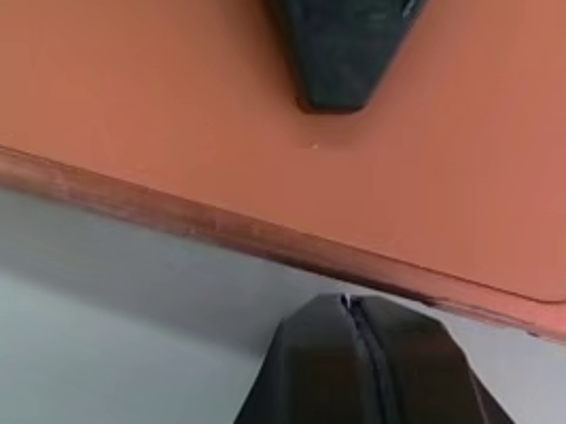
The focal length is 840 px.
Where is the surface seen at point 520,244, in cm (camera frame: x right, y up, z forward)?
(2.6, -0.4, 9.3)

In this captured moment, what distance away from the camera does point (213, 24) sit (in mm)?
81

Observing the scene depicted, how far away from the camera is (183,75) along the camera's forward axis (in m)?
0.081

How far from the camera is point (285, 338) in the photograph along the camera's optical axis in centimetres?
7.7

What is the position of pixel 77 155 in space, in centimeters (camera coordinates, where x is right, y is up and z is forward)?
(-2.0, 0.5, 8.0)

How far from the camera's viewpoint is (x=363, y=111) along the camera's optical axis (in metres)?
0.086

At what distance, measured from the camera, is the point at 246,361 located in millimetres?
102

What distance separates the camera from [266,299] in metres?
0.103

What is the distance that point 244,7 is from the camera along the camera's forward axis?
81 mm

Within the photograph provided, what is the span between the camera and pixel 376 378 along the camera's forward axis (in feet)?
0.239

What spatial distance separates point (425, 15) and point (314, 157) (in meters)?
0.018

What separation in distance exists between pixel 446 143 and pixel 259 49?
0.072ft

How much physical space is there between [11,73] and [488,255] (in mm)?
53

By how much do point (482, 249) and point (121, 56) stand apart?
43mm

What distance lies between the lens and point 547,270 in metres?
0.095

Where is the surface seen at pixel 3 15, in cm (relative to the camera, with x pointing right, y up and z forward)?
(-2.5, 1.8, 7.7)

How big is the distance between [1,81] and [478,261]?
0.053 m

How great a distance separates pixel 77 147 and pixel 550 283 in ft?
0.178
